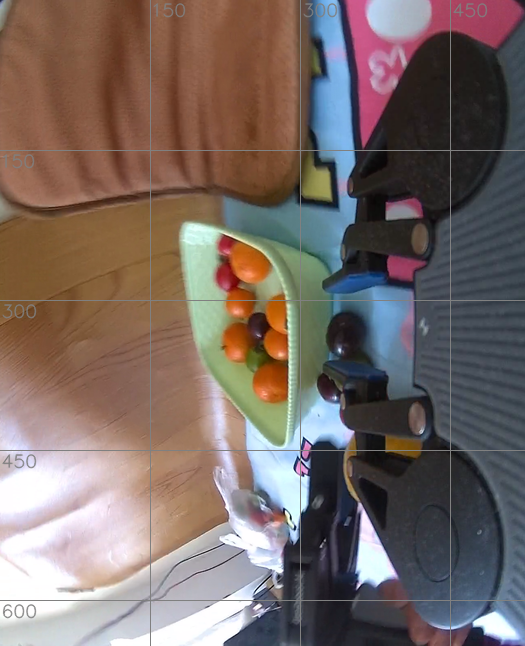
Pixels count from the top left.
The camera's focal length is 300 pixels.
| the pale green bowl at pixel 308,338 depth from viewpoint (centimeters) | 18.6 |
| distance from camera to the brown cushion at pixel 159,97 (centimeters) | 21.9 |
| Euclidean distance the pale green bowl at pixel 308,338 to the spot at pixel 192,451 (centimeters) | 38.2 |
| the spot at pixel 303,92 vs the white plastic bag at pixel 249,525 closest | spot at pixel 303,92 |
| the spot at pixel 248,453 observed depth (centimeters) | 48.0 |
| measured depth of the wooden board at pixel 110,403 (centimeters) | 33.2 |
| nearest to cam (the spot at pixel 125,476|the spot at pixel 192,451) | spot at pixel 125,476 |
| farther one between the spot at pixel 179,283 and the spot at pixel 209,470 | spot at pixel 209,470 |
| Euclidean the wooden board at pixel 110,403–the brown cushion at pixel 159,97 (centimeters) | 34.6 |
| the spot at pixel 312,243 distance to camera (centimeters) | 20.4 |
